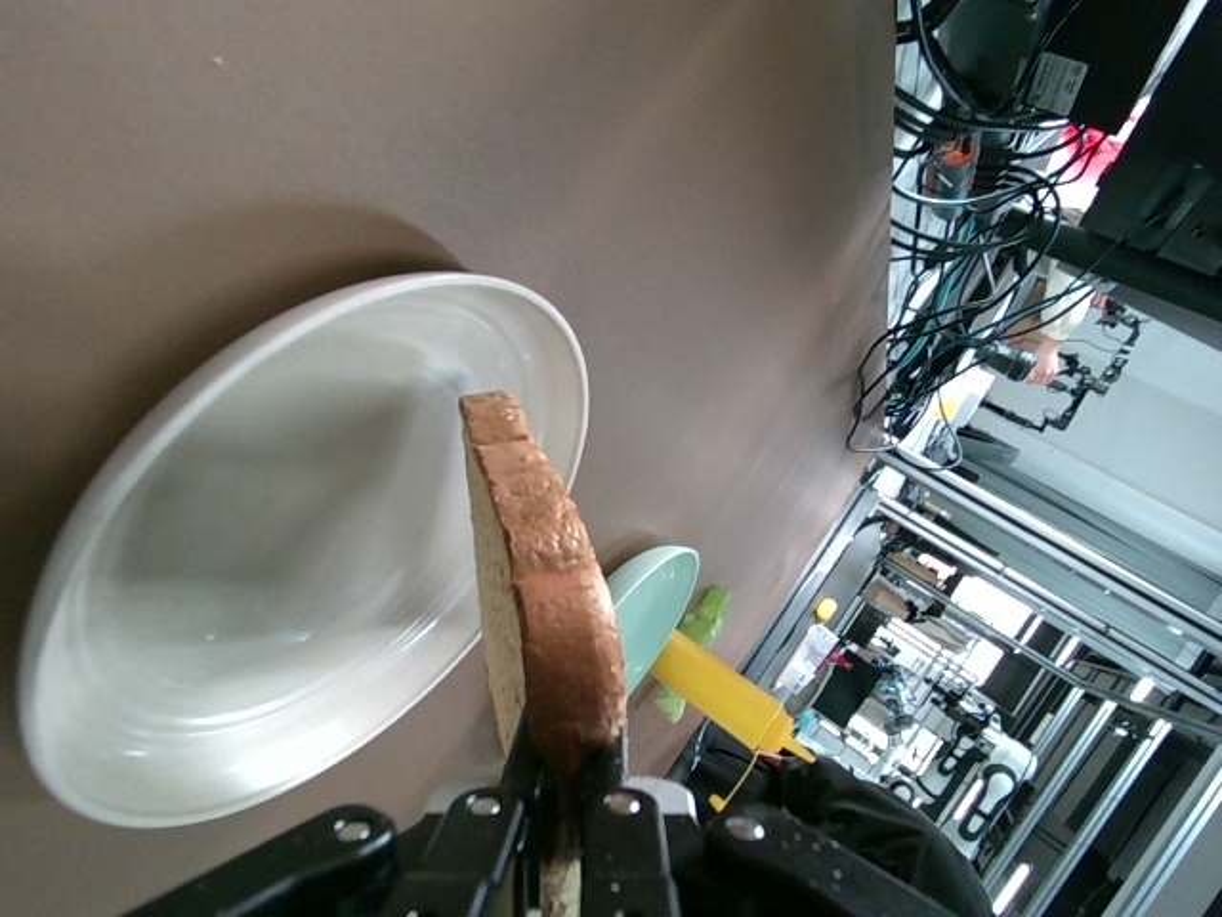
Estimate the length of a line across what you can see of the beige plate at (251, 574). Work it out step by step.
Actual span ≈ 18.5 cm
Edges: (49, 792), (543, 298)
Apparent span = √((543 − 49)² + (792 − 298)²) = 699 px
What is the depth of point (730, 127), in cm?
32.7
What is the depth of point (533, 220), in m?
0.25
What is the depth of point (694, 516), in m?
0.61
